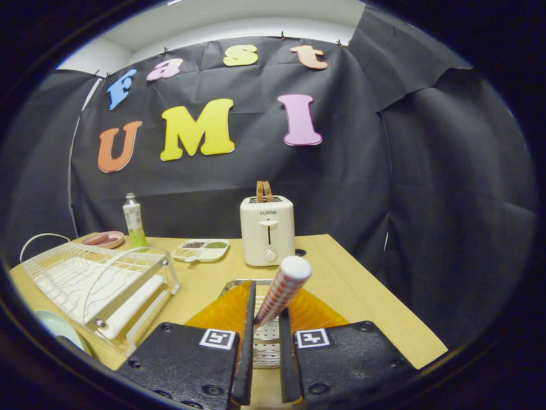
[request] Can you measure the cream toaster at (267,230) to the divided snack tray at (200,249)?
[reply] about 24.0 cm
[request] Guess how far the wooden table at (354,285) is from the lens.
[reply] about 29.5 cm
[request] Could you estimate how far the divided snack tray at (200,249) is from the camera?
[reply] about 49.0 cm
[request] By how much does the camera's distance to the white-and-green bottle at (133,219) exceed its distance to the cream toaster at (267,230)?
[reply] about 6.8 cm
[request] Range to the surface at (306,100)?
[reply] about 69.3 cm
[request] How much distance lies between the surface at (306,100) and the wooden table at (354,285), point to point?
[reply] about 82.2 cm
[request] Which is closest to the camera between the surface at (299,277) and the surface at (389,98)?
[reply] the surface at (299,277)
